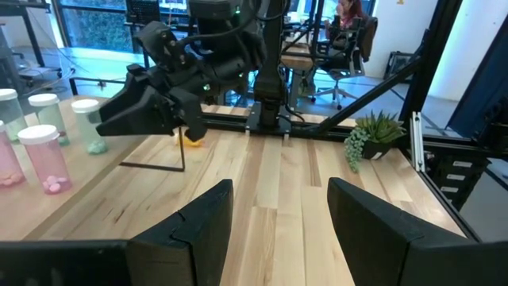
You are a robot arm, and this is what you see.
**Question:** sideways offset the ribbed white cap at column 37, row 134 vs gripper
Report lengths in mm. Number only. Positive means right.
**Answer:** -206

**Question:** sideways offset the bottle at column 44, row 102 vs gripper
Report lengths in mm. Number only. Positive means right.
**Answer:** -263

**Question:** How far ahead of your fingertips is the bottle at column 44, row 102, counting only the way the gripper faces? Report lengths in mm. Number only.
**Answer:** 205

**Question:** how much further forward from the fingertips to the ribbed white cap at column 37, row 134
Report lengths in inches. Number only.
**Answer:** 4.7

